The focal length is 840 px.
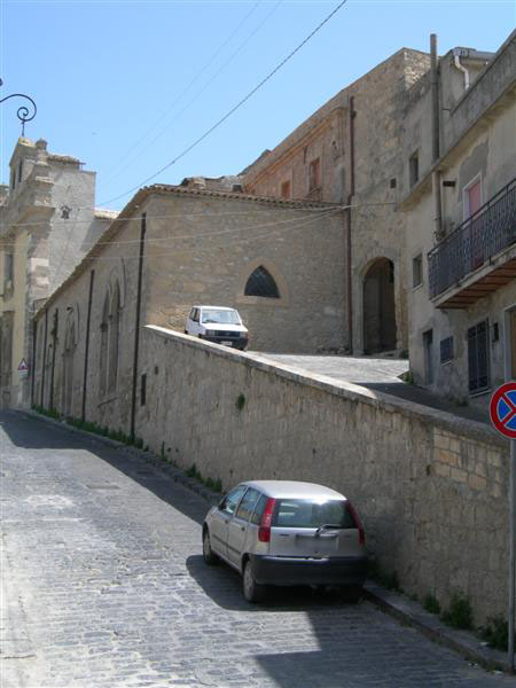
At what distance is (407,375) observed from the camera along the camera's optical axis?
20.5 meters

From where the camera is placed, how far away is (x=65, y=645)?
769 cm

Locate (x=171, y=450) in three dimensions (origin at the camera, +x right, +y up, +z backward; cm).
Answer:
(-220, -269, -2141)

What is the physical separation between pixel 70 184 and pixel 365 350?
79.9 feet

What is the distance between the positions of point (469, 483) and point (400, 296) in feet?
61.0

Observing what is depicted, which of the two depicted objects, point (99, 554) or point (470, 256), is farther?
point (470, 256)

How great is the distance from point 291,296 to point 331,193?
5.49m

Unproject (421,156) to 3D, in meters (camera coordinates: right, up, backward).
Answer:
(4.01, 4.60, -20.69)

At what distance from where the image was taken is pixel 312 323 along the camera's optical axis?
29125mm

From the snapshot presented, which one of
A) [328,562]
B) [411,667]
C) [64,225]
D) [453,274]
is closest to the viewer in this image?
[411,667]

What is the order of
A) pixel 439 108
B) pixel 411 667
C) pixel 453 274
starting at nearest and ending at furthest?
pixel 411 667 → pixel 453 274 → pixel 439 108

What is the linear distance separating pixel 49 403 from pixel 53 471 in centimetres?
2411

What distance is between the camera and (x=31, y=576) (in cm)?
1009

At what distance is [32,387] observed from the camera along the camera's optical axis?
46.6 meters

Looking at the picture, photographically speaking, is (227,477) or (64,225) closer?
(227,477)

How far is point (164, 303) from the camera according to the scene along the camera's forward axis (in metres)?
26.5

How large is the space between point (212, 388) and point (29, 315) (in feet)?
96.0

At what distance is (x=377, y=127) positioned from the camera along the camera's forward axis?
2945 centimetres

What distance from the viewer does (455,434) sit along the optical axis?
9305mm

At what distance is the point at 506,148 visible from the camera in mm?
15234

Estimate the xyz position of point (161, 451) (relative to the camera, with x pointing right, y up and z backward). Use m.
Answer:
(-2.56, -2.84, -22.31)

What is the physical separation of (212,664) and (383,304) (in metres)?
23.8

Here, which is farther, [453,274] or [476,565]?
[453,274]
